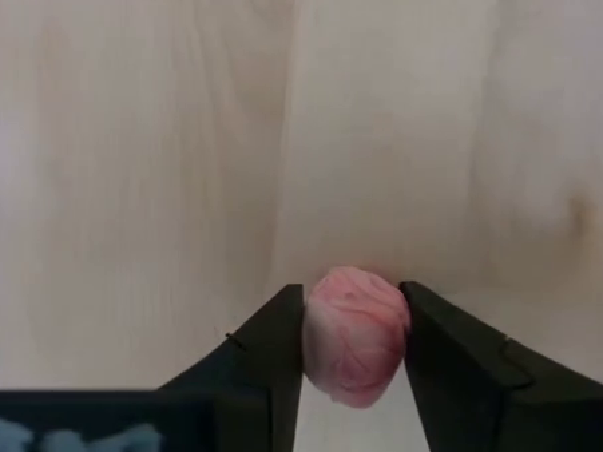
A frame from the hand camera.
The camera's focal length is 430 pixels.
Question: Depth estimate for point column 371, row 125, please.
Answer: Estimated at 108 mm.

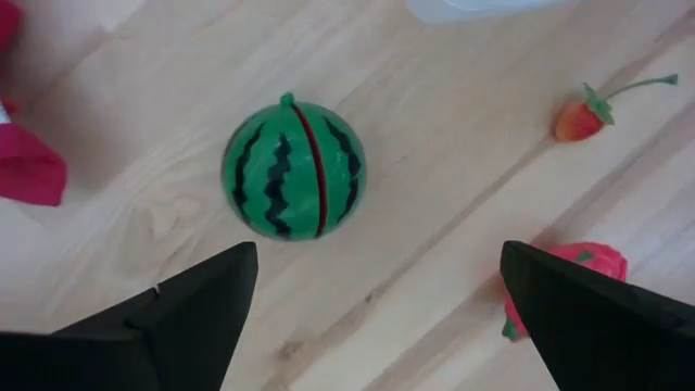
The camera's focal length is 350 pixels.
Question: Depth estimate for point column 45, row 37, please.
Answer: Estimated at 159 mm.

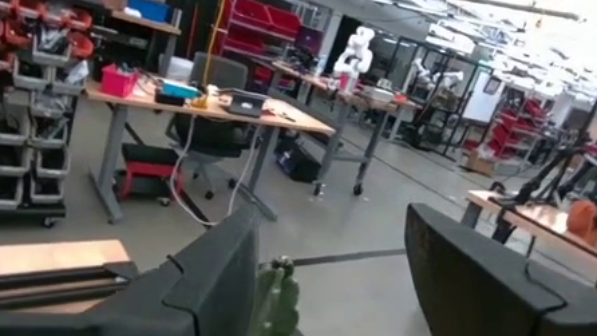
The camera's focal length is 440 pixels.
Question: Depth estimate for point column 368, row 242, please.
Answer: Estimated at 3409 mm.

